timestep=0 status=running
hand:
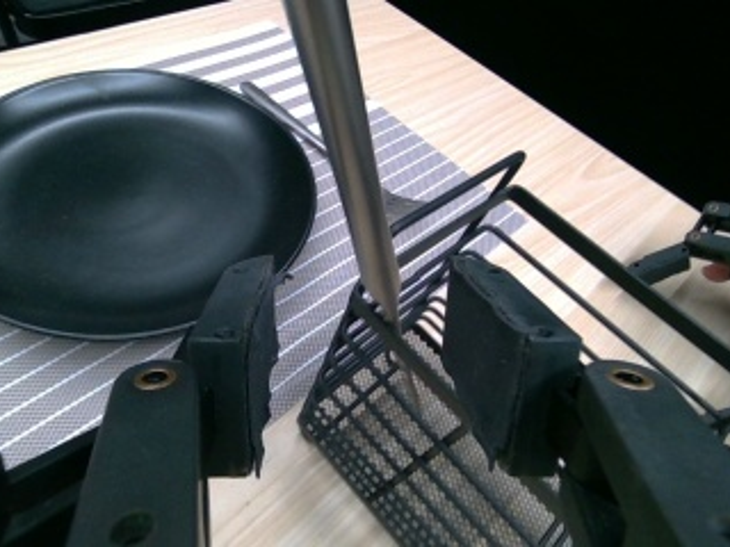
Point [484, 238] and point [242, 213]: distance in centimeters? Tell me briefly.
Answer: Roughly 16.5 cm.
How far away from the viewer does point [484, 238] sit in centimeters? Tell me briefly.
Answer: That's 35.0 cm.
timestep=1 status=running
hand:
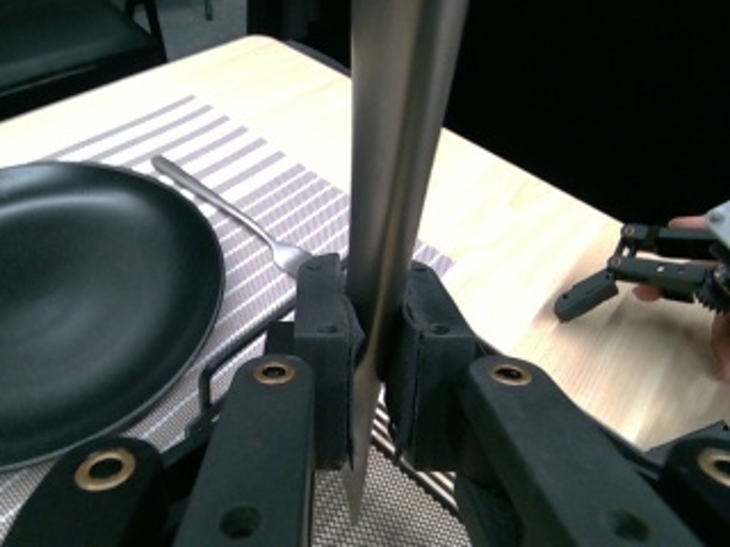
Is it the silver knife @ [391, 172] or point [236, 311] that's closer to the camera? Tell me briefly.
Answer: That would be the silver knife @ [391, 172].
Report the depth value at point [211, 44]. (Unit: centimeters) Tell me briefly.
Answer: About 173.3 cm from the camera.
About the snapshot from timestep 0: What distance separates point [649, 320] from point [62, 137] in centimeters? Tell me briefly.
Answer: approx 39.4 cm
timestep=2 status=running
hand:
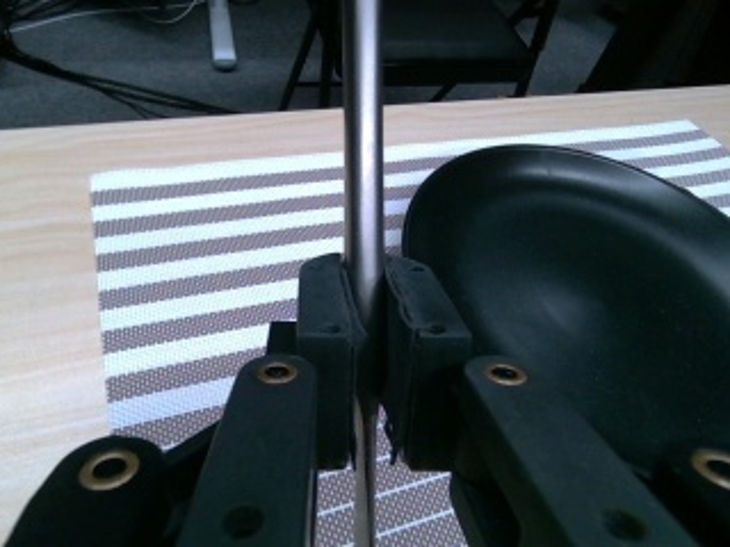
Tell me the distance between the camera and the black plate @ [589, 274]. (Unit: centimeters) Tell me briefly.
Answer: 27.4 cm or so.
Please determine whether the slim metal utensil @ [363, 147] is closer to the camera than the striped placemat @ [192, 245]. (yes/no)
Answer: yes
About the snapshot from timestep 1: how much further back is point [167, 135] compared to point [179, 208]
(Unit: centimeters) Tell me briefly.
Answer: 8.6 cm farther.
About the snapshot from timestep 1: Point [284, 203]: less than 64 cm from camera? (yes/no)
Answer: yes
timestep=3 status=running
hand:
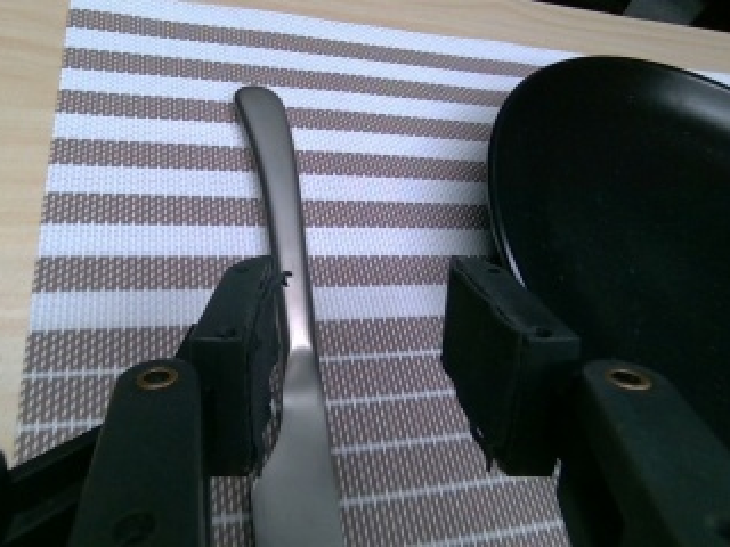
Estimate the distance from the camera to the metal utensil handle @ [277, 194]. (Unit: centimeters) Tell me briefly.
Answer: Around 16.1 cm.
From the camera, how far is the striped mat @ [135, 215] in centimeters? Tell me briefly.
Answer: 14.6 cm or so.
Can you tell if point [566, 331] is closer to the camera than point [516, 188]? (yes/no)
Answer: yes
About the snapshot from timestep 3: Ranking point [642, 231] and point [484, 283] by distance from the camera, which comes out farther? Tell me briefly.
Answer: I'd go with point [642, 231].
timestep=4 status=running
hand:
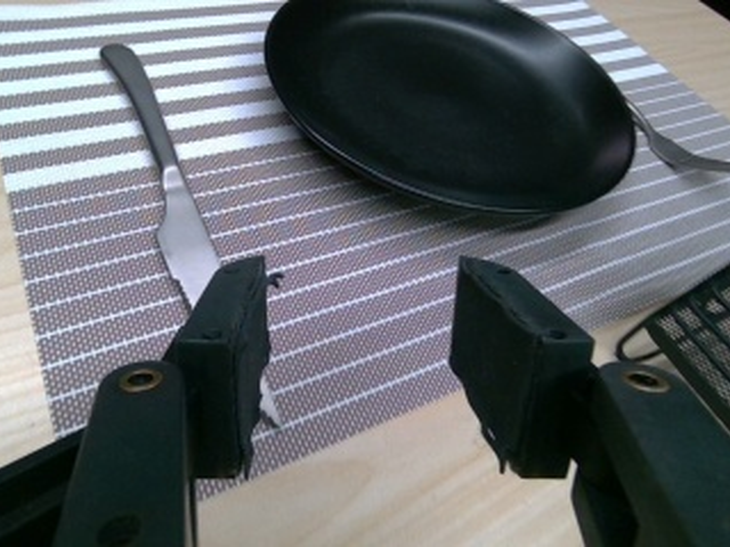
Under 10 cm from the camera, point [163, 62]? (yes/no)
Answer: no
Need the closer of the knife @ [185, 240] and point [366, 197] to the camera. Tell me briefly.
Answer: That's the knife @ [185, 240].
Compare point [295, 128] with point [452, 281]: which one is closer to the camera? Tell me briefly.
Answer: Point [452, 281], it seems.
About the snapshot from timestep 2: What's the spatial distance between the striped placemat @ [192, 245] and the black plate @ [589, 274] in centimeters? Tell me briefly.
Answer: About 20.8 cm.
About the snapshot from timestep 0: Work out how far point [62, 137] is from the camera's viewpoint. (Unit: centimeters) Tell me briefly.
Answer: Roughly 29.4 cm from the viewpoint.
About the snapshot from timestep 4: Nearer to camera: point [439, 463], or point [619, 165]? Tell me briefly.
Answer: Point [439, 463], by the look of it.
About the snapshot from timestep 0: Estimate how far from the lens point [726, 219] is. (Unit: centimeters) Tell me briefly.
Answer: Estimated at 32.5 cm.
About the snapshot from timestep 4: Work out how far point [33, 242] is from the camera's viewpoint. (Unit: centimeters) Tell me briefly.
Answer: The camera is 19.1 cm from point [33, 242].
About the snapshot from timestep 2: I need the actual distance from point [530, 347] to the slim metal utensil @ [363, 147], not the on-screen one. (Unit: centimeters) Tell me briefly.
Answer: Around 16.9 cm, point to point.
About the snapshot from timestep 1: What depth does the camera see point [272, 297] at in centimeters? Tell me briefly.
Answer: Somewhere near 30.7 cm.
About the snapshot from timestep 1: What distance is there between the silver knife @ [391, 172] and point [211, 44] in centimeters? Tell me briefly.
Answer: Straight line: 193.5 cm.
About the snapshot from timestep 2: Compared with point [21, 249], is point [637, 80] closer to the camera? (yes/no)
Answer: no
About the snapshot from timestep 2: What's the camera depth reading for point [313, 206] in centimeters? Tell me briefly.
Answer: I'd estimate 27.8 cm.
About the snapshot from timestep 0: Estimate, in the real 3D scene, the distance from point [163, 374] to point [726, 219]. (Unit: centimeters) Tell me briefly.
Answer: Approximately 36.3 cm.
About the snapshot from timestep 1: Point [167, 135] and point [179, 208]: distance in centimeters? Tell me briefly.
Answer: Around 12.0 cm, point to point.
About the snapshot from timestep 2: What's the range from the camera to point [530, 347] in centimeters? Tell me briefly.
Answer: I'd say 23.6 cm.
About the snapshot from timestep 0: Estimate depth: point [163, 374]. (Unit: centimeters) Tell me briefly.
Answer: Depth: 6.8 cm.
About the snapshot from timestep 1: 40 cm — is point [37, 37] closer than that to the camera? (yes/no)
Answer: no
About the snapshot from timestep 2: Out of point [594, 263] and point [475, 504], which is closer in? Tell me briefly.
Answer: The closer one is point [475, 504].
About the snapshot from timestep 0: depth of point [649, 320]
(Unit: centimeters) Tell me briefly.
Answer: Approximately 33.8 cm.
